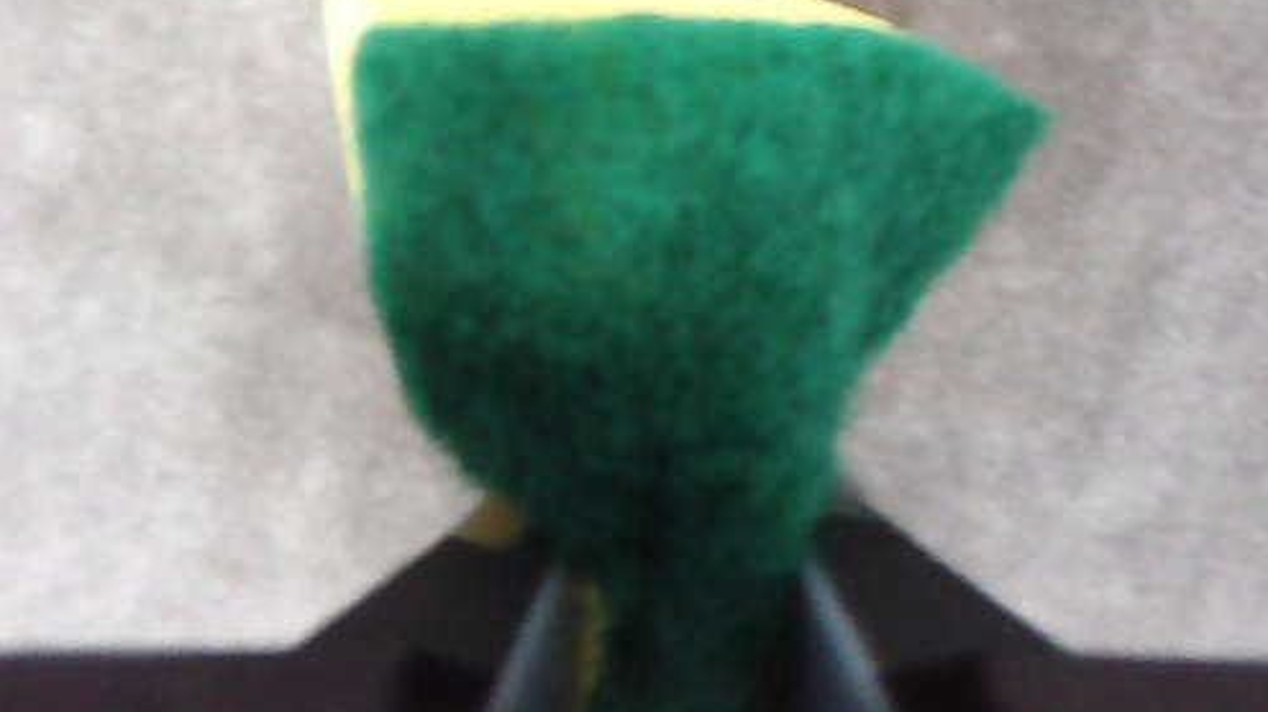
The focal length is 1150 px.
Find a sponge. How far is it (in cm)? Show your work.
Position in the image: (667, 262)
Edges: (348, 165), (844, 427)
Size in pixels = sqrt((844 - 348)^2 + (427 - 165)^2) = 561 px
True size ≈ 4.9 cm
Depth = focal length * true size / size in pixels = 1150 * 4.9 / 561 = 10.0 cm
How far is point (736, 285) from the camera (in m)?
0.095
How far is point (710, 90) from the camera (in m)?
0.095
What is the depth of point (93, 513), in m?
0.136
